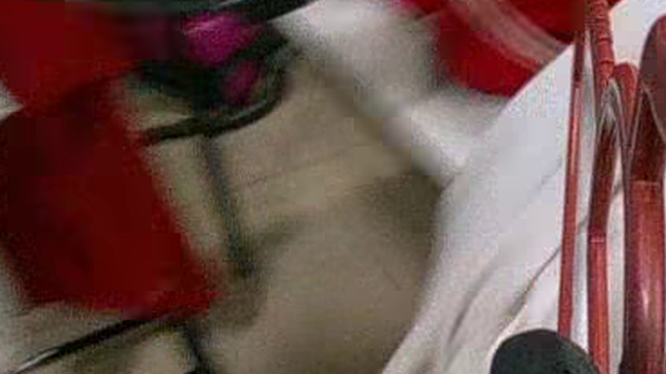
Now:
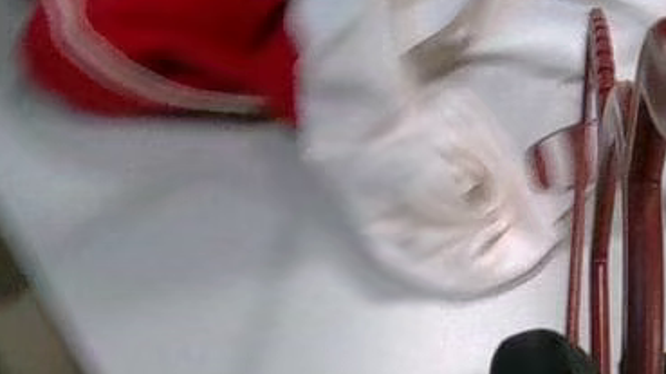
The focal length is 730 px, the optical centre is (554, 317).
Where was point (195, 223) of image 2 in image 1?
hidden
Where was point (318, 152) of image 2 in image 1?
out of view
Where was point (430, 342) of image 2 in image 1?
out of view
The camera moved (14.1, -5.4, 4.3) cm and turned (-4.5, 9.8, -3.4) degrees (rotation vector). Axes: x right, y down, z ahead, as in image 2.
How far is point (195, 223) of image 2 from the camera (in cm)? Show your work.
Same point in image 1: hidden, so can't triangulate
Depth by eye ≈ 29.5 cm
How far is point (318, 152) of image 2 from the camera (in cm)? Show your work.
Same point in image 1: out of view, so can't triangulate
Depth by eye ≈ 28.9 cm
